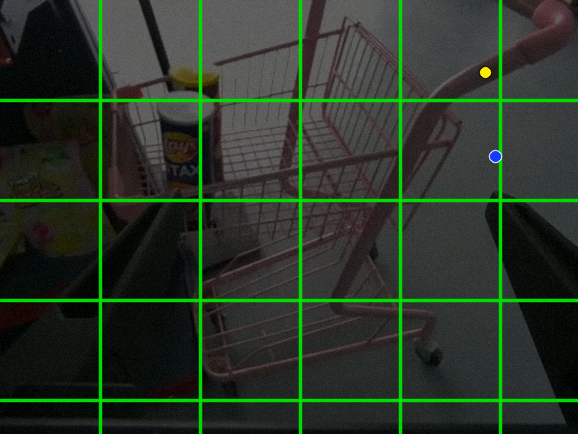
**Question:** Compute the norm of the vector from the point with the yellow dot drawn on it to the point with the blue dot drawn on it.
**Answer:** ~137.6 cm

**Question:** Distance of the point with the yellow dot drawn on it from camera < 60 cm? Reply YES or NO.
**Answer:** YES

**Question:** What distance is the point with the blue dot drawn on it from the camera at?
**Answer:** ~164.3 cm

